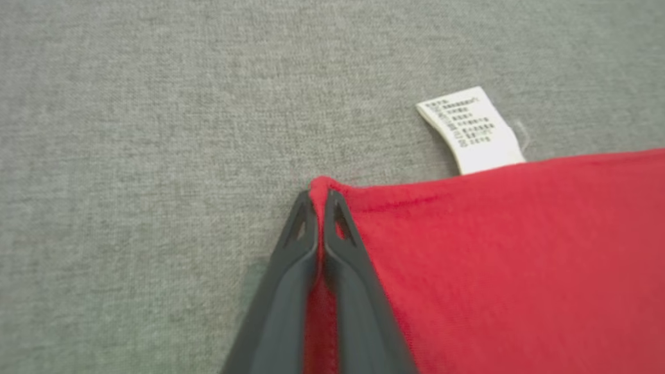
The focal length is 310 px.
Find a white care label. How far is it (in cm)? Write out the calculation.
Position in the image: (474, 127)
Edges: (448, 95), (496, 167)
Span in the image = √((496 − 448)² + (167 − 95)²) = 87 px
Real span ≈ 3.0 cm
Distance from the camera = focal length × real span / span in the image = 310 × 3.0 / 87 = 10.7 cm
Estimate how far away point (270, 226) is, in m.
0.088
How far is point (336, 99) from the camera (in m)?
0.104
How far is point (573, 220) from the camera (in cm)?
9.6
